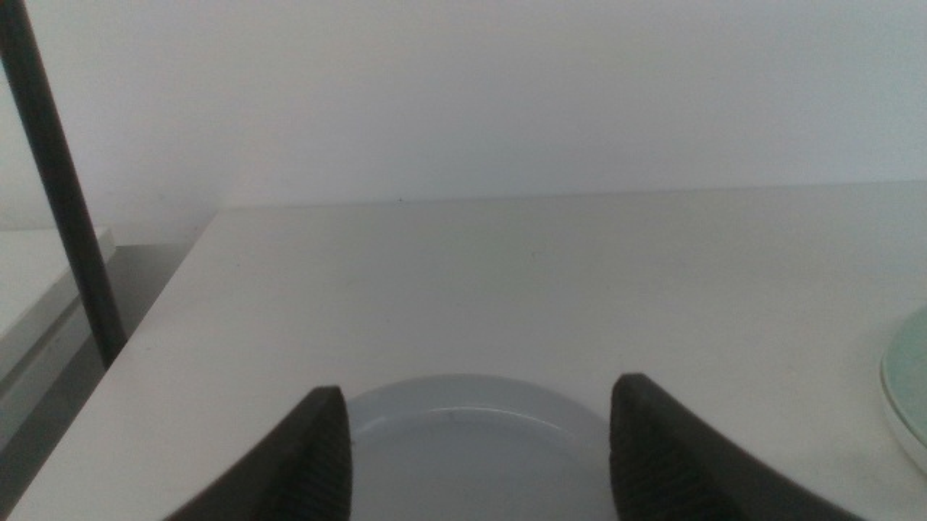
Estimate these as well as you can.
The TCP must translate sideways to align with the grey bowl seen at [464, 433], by 0.003 m left.
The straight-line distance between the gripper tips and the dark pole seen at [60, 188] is 0.377 m.
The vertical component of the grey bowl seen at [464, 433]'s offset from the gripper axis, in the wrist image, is 0.144 m down.
